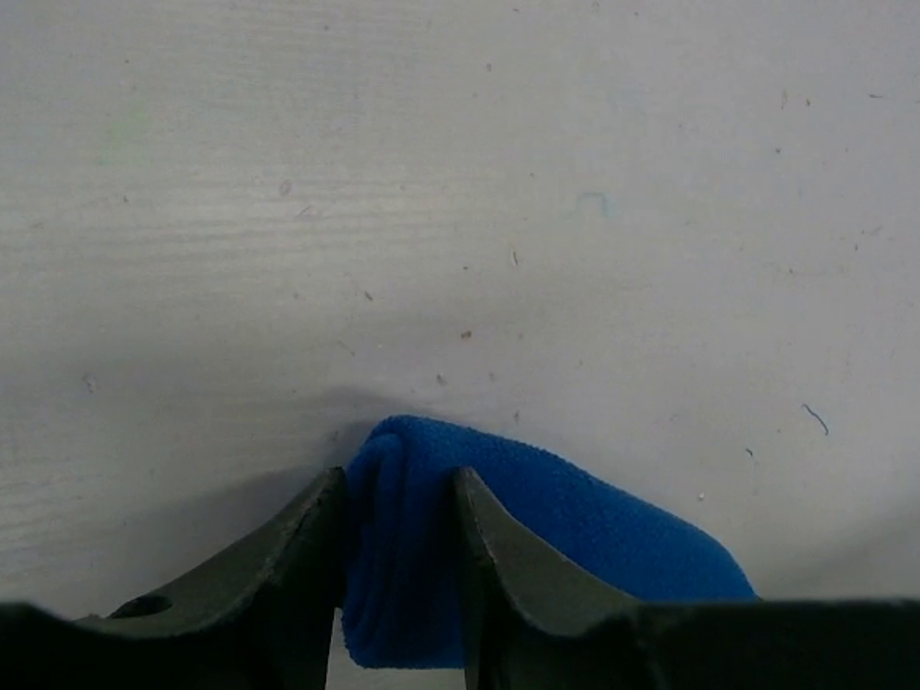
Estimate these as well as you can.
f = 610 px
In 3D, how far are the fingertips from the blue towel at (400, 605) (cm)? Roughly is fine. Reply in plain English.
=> It's 3 centimeters.
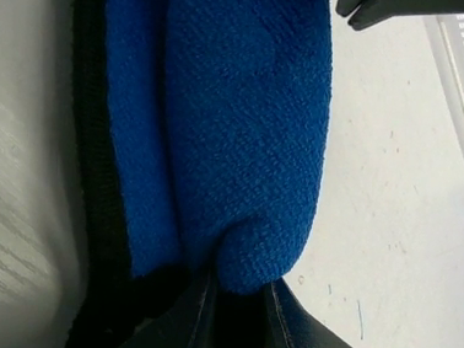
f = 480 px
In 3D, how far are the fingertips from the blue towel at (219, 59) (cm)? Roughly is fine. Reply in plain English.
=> It's 7 centimeters.
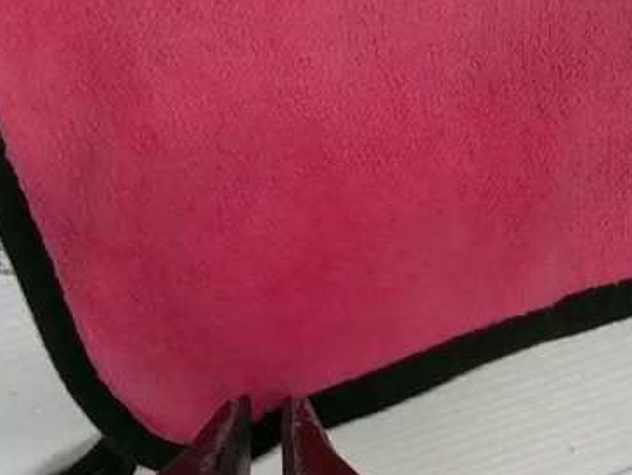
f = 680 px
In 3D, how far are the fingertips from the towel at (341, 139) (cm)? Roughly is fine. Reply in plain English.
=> It's 7 centimeters.
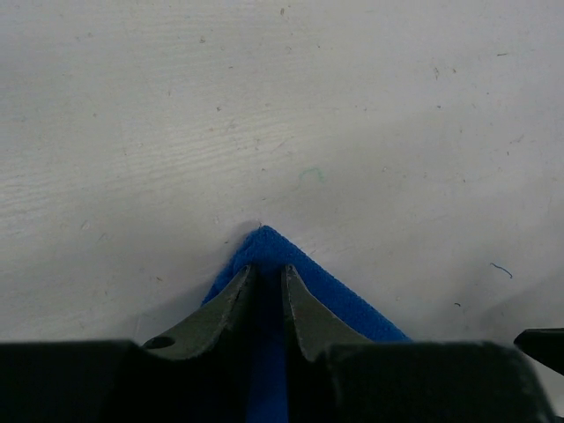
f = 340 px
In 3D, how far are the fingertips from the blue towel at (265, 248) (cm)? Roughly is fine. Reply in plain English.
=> It's 1 centimeter.
